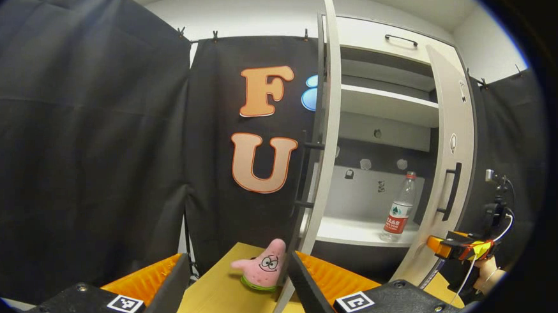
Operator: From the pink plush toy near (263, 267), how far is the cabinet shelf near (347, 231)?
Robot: Estimated: 30.2 cm.
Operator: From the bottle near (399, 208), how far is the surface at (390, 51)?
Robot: Estimated: 51.6 cm.
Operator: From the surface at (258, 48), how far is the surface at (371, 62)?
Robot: Estimated: 71.6 cm.
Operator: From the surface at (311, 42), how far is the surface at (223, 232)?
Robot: Estimated: 131.8 cm.
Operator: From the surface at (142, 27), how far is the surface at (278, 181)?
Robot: Estimated: 106.7 cm.
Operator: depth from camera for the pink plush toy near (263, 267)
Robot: Roughly 58.7 cm from the viewpoint.
